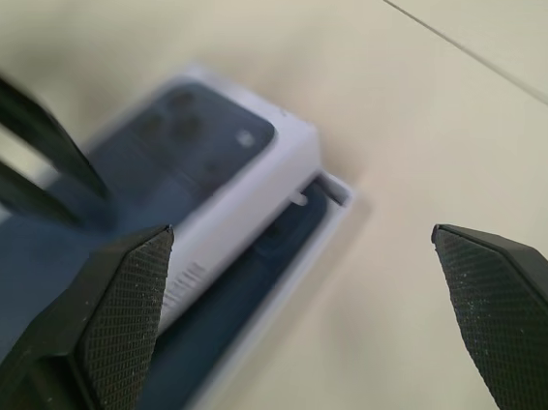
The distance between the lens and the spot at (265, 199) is 159 millimetres.
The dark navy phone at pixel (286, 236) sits 169 millimetres from the camera.
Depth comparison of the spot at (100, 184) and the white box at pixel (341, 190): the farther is the white box at pixel (341, 190).
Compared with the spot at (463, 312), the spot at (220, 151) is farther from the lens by 72 millimetres.
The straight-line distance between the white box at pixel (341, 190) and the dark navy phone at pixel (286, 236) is 39 millimetres.
